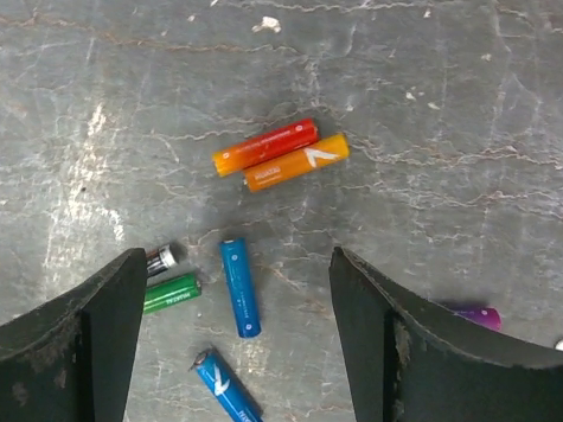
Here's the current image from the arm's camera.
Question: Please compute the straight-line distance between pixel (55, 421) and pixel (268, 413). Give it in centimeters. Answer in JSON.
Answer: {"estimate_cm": 15.2}

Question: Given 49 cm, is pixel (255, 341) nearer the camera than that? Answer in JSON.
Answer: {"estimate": true}

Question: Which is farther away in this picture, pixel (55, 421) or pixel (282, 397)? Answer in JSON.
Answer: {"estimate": "pixel (282, 397)"}

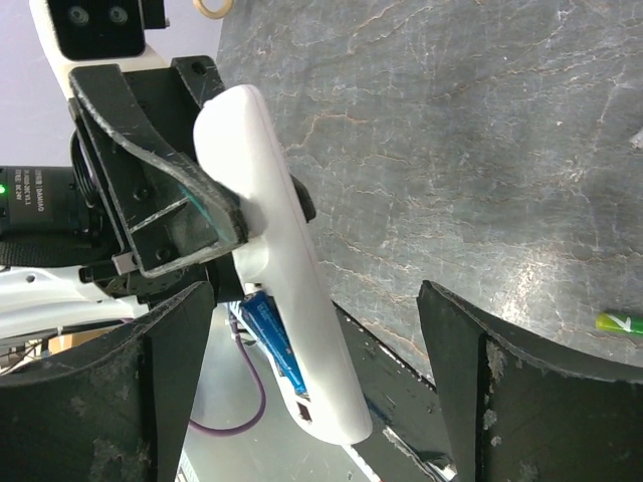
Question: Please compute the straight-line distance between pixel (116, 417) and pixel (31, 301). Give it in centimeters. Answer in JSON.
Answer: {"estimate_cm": 30.3}

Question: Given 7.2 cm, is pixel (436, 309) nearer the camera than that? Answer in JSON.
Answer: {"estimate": false}

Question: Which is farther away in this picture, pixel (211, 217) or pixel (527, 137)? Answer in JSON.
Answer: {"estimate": "pixel (527, 137)"}

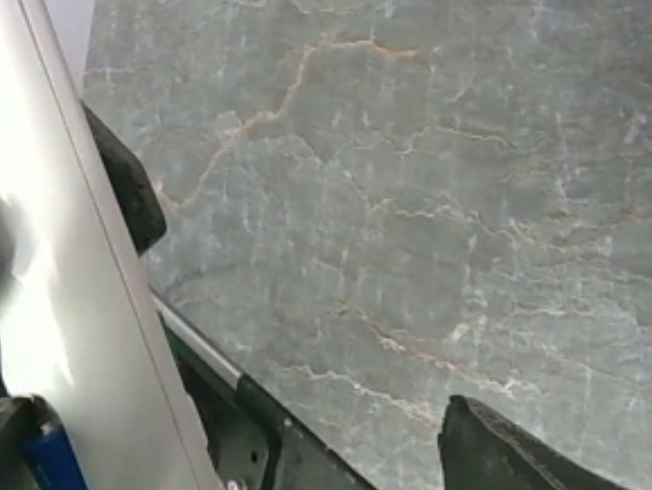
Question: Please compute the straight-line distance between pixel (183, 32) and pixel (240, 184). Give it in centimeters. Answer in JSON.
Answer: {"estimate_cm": 11.6}

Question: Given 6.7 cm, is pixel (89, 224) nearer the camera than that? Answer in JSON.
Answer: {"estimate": false}

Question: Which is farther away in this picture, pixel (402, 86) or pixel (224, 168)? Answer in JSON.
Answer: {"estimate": "pixel (224, 168)"}

